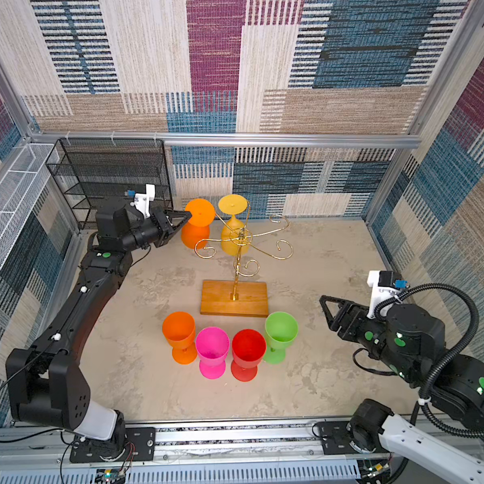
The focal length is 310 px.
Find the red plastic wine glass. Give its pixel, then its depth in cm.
(249, 345), 78.0 cm
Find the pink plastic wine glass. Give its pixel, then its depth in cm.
(213, 343), 81.7 cm
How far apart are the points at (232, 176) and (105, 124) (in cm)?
45.7
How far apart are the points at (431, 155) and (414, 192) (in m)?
0.130
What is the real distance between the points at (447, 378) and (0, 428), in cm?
101.4
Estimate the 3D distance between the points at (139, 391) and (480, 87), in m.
1.160
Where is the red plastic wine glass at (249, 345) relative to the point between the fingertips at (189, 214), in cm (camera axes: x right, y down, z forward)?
14.9, 33.0, 3.1
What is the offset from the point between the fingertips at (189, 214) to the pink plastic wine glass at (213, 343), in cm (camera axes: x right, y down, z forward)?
5.8, 33.5, 6.8
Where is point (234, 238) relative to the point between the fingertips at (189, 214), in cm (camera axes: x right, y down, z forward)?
11.0, 5.9, 0.4
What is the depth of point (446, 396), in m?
0.423
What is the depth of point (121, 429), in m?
0.670
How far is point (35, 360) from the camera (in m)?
0.452
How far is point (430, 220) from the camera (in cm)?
92.6
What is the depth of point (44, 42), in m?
0.768
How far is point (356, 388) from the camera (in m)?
0.833
